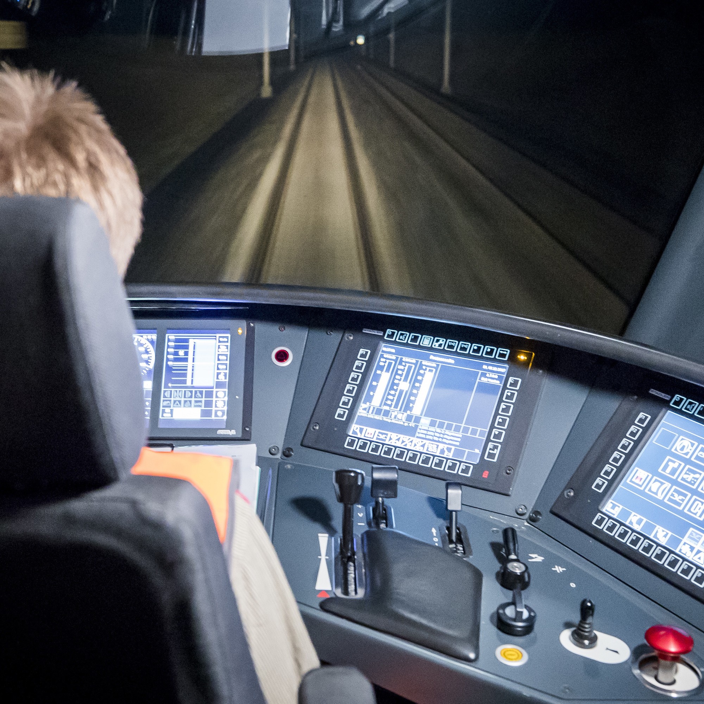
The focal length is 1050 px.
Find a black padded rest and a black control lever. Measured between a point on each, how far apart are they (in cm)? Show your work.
Black padded rest: pixel (416, 594), depth ≈ 135.2 cm
Black control lever: pixel (348, 500), depth ≈ 143.2 cm
Gap in the image plane ≈ 14.0 cm
Depth gap = 143.2 − 135.2 = 8.0 cm
Total distance = √(gap in the image plane² + depth gap²) = √(14.0² + 8.0²) = 16.1 cm
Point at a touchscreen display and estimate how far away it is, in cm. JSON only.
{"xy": [429, 403], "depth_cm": 171.2}
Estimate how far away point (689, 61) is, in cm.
183.3
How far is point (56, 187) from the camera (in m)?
0.962
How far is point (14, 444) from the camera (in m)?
0.904
